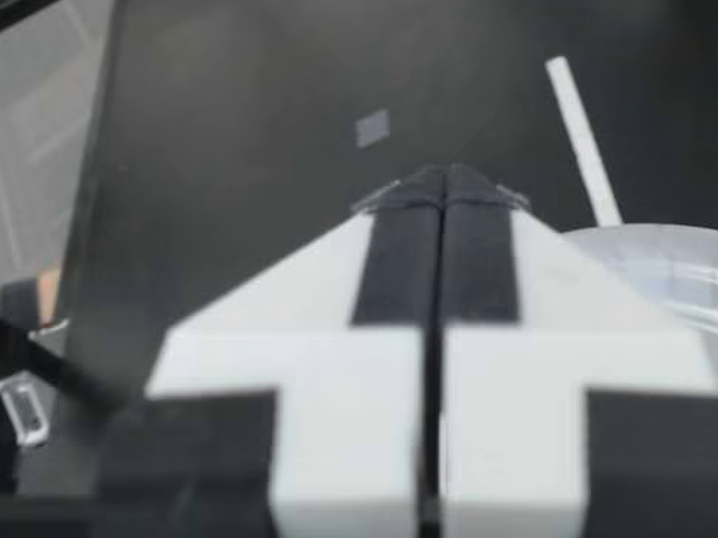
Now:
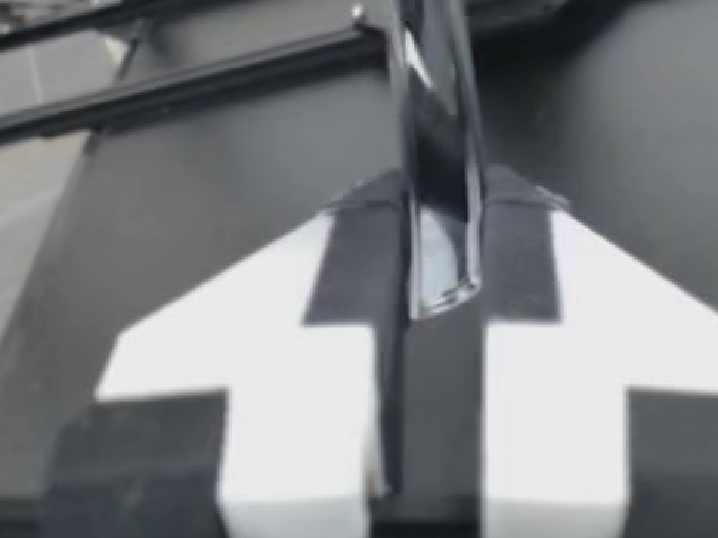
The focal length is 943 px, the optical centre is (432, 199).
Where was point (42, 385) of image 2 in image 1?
[125, 168]
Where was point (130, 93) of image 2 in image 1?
out of view
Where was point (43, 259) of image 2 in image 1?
[103, 80]
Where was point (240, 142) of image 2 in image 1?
out of view
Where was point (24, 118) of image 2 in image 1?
out of view
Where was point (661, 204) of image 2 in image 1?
out of view
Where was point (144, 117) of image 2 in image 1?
out of view
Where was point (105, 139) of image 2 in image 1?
out of view
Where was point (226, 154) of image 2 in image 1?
out of view
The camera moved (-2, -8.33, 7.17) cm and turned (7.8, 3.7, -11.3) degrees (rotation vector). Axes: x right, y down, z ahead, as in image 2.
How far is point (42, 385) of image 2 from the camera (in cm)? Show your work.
Match in image 1: (125, 168)
Lens distortion: small
Without the rotation = (125, 168) rotated by (-7.8, -3.7, 11.3) degrees = (56, 229)
Shift in y = 229 − 385 = -156 px
Pixels from centre = 229 − 199 = 30 px
Depth = (focal length × move down − pixels from centre × move ahead) ÷ shift = (943 × (-8.33) − 30 × 7.17) ÷ (-156) = (-7855.19 − 215.1) ÷ (-156) = -8070.29 ÷ (-156) = 51.7 cm
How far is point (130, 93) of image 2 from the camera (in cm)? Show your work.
Match in image 1: out of view, so can't triangulate
Estimated depth ≈ 72.8 cm
